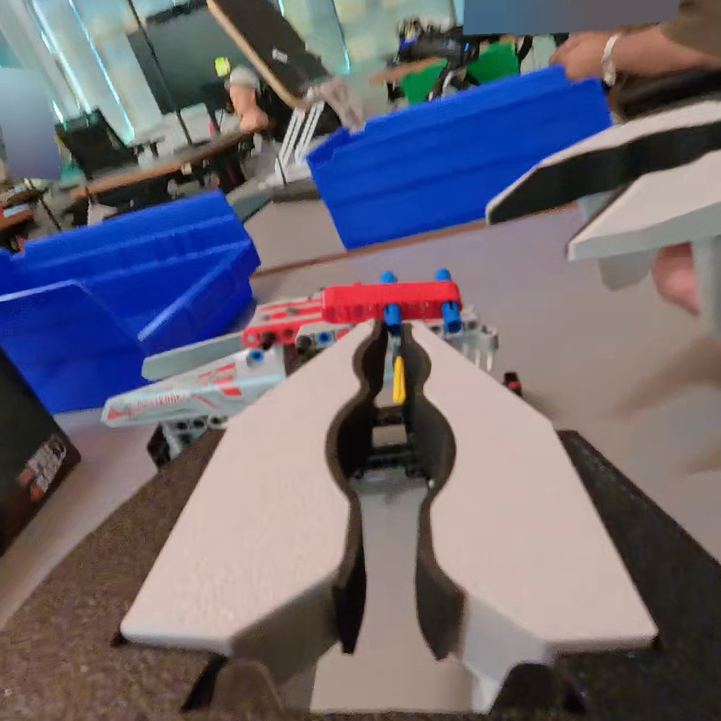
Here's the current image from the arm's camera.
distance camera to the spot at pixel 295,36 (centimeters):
119
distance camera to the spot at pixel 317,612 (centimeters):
7
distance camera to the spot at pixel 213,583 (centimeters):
7
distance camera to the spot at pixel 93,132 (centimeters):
391
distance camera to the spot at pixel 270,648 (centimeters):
7
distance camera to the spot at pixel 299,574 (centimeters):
7
